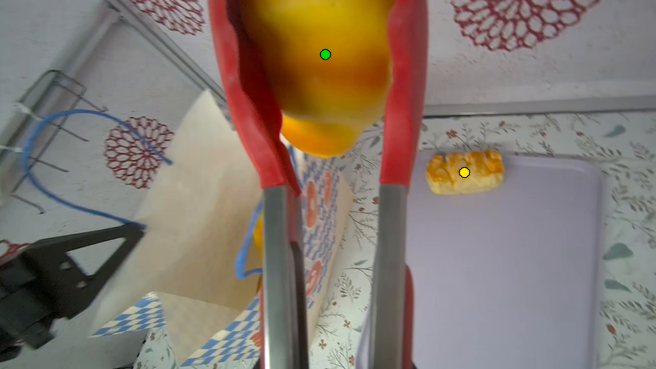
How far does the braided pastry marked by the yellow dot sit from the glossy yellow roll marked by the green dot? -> 369 mm
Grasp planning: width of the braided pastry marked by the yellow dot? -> 61 mm
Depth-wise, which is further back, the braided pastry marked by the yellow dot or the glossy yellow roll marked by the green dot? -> The braided pastry
